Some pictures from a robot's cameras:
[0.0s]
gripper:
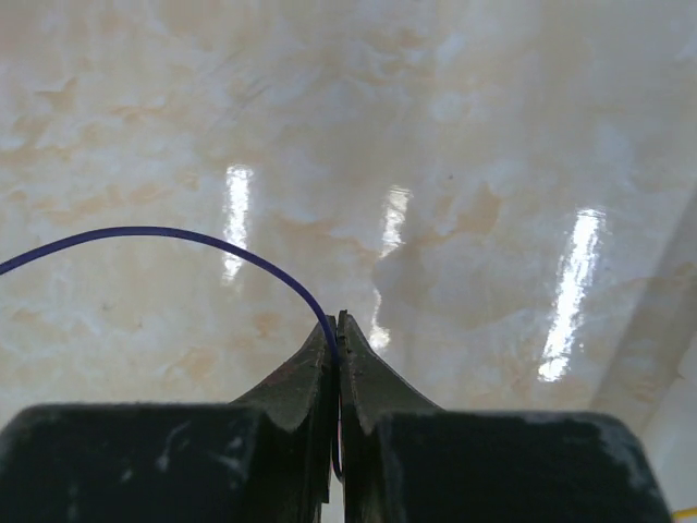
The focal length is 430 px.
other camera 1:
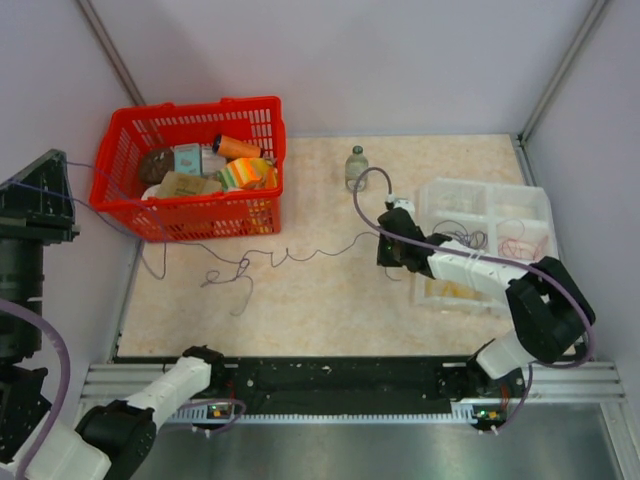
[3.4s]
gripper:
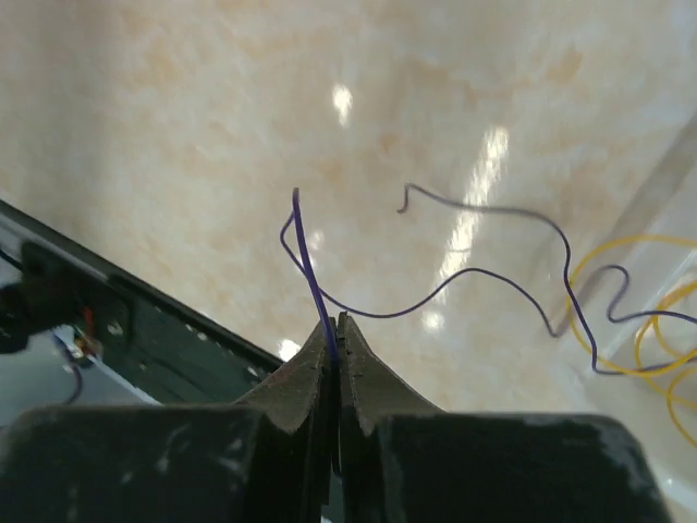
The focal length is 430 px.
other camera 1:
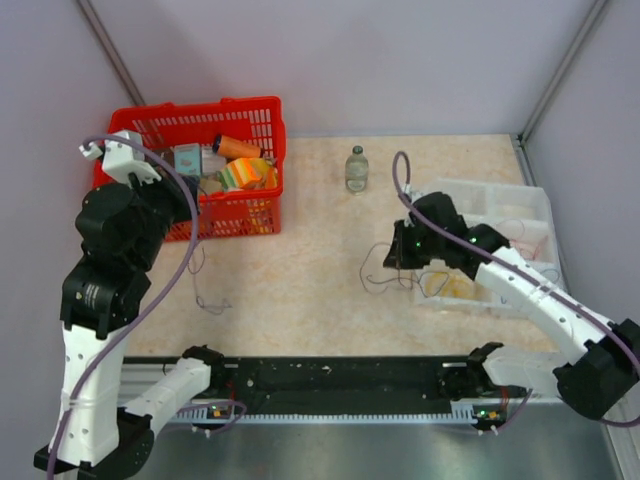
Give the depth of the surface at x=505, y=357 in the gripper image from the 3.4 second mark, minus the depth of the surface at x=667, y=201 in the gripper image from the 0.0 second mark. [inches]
5.3 inches
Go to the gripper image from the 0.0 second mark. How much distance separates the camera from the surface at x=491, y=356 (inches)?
7.2 inches
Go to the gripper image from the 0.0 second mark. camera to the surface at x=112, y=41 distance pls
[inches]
7.9 inches
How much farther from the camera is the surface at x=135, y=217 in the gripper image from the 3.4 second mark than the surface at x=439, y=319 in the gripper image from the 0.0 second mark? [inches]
9.6 inches
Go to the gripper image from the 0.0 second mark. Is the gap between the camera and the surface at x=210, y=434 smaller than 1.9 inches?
yes
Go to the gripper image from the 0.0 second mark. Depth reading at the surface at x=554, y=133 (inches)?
6.4 inches
